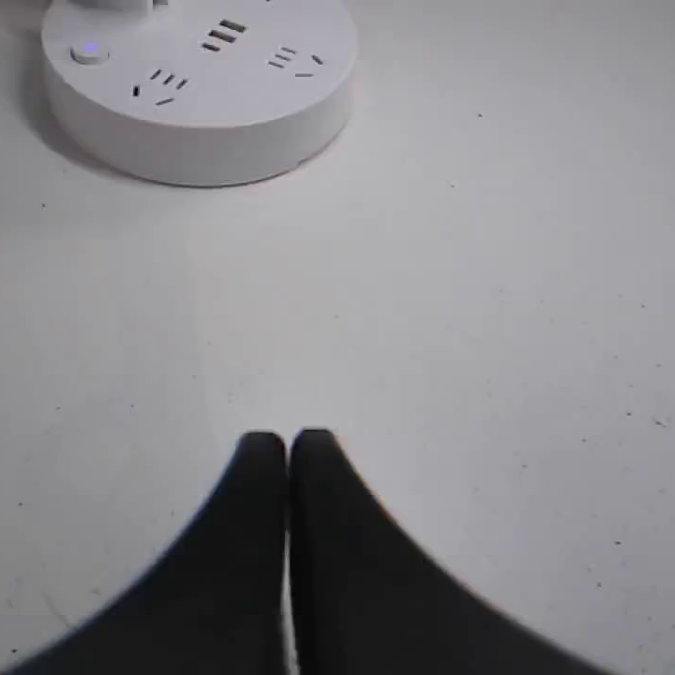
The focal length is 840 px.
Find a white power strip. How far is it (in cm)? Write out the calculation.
Pixel: (198, 85)
Endpoints: (48, 92), (352, 92)
Size in the image = 352 − 48 = 304 px
Real size ≈ 13.5 cm
Distance = focal length × real size / size in the image = 840 × 13.5 / 304 = 37.3 cm
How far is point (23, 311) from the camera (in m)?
0.318
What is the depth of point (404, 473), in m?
0.284
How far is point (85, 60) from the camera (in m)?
0.367
